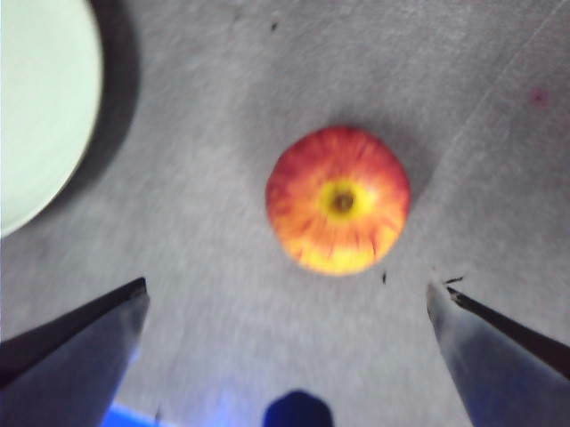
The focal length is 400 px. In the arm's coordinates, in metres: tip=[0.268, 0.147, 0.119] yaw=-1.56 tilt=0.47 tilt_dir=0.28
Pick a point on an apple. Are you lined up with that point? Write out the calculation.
Apple: pixel (337, 191)
Where the gripper would land: (314, 269)
Offset right in the image: about 0.013 m
Offset up in the image: about 0.039 m
Image right, in the arm's axes = (cos(yaw), sin(yaw)) = (cos(-1.56), sin(-1.56)) = (0.011, -1.000)
Image up, in the arm's axes = (-sin(yaw), cos(yaw)) = (1.000, 0.011)
Move = offset right * image right + offset up * image up = 0.013 * (0.011, -1.000) + 0.039 * (1.000, 0.011) = (0.039, -0.013) m
New position = tip + move = (0.268, 0.147) + (0.039, -0.013) = (0.307, 0.134) m
Length of the move = sqrt(0.039^2 + (-0.013)^2) = 0.041 m
Lined up (within 0.02 m)? 0.041 >= 0.02, so no
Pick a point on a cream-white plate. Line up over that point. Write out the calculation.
Cream-white plate: pixel (52, 62)
Where the gripper would land: (314, 269)
Offset right in the image: about -0.173 m
Offset up in the image: about 0.132 m
Image right, in the arm's axes = (cos(yaw), sin(yaw)) = (cos(-1.56), sin(-1.56)) = (0.011, -1.000)
Image up, in the arm's axes = (-sin(yaw), cos(yaw)) = (1.000, 0.011)
Move = offset right * image right + offset up * image up = -0.173 * (0.011, -1.000) + 0.132 * (1.000, 0.011) = (0.130, 0.174) m
New position = tip + move = (0.268, 0.147) + (0.130, 0.174) = (0.398, 0.321) m
Length of the move = sqrt(0.130^2 + 0.174^2) = 0.217 m
Lined up already (within 0.02 m)? 0.217 >= 0.02, so no
